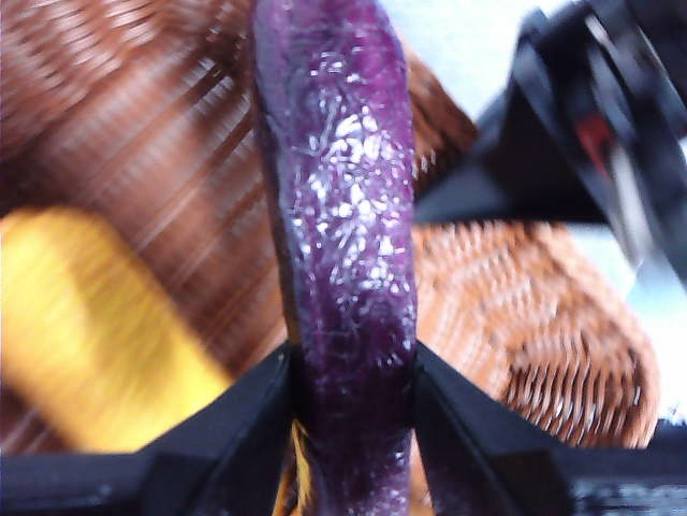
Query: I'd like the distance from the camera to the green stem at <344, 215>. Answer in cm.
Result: 9.5 cm
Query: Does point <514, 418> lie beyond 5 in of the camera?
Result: no
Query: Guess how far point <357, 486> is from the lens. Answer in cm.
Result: 10.7 cm
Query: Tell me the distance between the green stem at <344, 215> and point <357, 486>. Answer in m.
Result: 0.060 m
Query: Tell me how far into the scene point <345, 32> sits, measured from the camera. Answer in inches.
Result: 3.6 in
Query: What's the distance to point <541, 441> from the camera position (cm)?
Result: 7.8 cm
